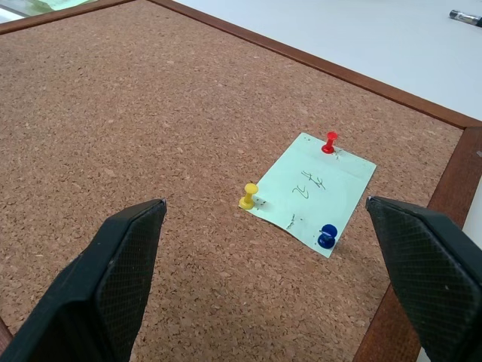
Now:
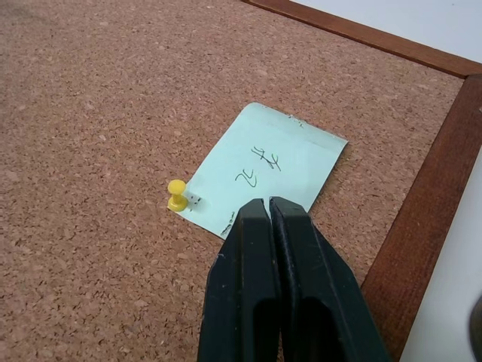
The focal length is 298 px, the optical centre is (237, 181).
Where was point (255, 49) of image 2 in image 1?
[296, 93]
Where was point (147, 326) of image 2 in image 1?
[232, 290]
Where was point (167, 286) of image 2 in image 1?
[244, 263]
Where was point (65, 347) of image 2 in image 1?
[168, 301]
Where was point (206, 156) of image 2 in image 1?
[267, 170]
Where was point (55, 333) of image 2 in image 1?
[159, 291]
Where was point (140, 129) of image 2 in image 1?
[210, 145]
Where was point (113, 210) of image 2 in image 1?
[195, 205]
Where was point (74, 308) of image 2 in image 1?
[171, 274]
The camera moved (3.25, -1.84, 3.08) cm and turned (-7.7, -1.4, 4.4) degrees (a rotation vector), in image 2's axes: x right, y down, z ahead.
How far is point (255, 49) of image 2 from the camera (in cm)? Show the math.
In image 1: (296, 93)
Lens distortion: small
Without the rotation = (296, 93) rotated by (7.7, 1.4, -4.4) degrees = (298, 42)
Disparity in x = 298 - 255 = 43 px
Pixels from centre = 298 - 237 = 61 px
Depth = (focal length · move right - pixels from centre · move ahead) / disparity = (298 · 3.25 - 61 · 3.08) / 43 = (968.5 - 187.88) / 43 = 780.62 / 43 = 18.2 cm
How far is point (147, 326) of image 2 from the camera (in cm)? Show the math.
In image 1: (232, 290)
Lens distortion: small
Without the rotation = (232, 290) rotated by (7.7, 1.4, -4.4) degrees = (246, 246)
Disparity in x = 246 - 147 = 99 px
Pixels from centre = 246 - 237 = 9 px
Depth = (focal length · move right - pixels from centre · move ahead) / disparity = (298 · 3.25 - 9 · 3.08) / 99 = (968.5 - 27.72) / 99 = 940.78 / 99 = 9.5 cm
